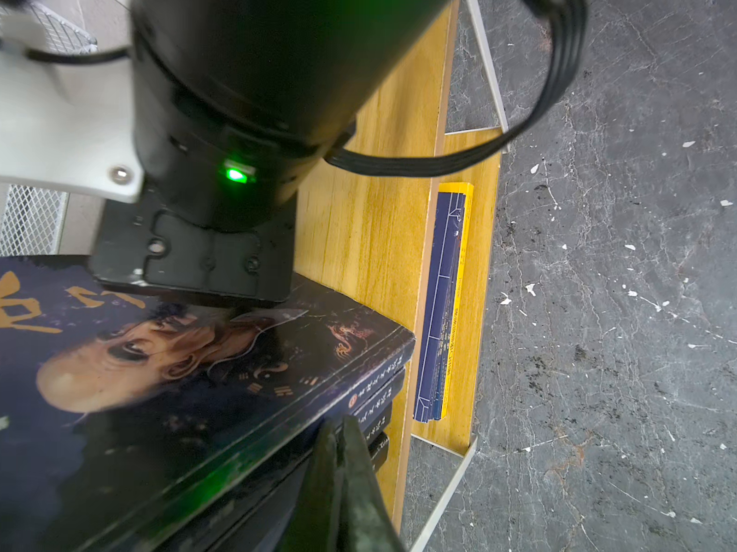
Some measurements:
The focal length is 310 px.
- distance camera to pixel (628, 136): 28.9 cm.
- pixel (98, 103) range from camera: 8.7 cm.
- measured depth of pixel (319, 420): 9.4 cm.
- real distance pixel (33, 296) to pixel (319, 420): 12.5 cm.
- Distance (pixel (425, 121), pixel (694, 458)): 31.0 cm.
- pixel (683, 387) camera depth: 26.5 cm.
- lens-to-pixel (694, 458) distance: 26.1 cm.
- pixel (425, 121) camera distance: 15.5 cm.
